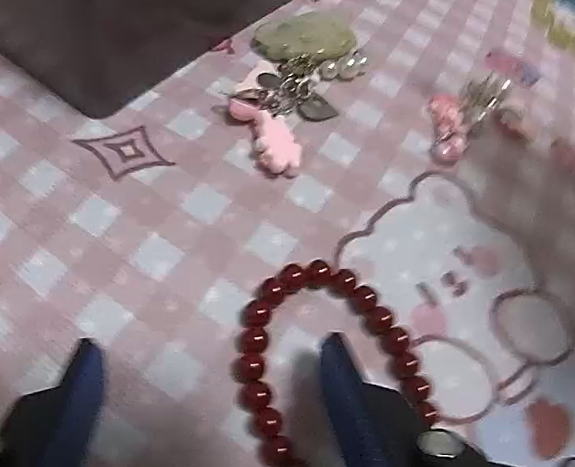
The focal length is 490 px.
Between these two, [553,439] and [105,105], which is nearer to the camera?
[553,439]

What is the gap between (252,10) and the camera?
20.6cm

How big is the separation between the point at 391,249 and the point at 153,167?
0.083 metres

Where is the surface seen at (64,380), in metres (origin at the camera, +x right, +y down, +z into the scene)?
(-0.044, 0.030, 0.090)

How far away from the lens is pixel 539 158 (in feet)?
0.662

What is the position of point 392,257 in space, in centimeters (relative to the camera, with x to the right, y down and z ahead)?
(3.4, 0.8, 15.8)

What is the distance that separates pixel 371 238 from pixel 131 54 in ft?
0.335

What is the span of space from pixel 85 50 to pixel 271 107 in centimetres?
7.0

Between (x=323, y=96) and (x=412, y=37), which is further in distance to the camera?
(x=412, y=37)

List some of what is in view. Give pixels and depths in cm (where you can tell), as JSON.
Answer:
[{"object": "red bead bracelet", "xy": [324, 380]}, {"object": "jade pendant", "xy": [304, 35], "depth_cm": 19.8}]

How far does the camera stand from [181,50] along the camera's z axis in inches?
7.11

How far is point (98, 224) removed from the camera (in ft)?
0.471

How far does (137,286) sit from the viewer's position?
13.6 cm

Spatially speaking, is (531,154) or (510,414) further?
(531,154)

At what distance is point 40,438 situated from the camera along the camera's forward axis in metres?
0.072

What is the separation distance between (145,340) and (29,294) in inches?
1.46

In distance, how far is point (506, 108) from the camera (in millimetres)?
216

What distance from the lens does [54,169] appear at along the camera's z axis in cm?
15.1
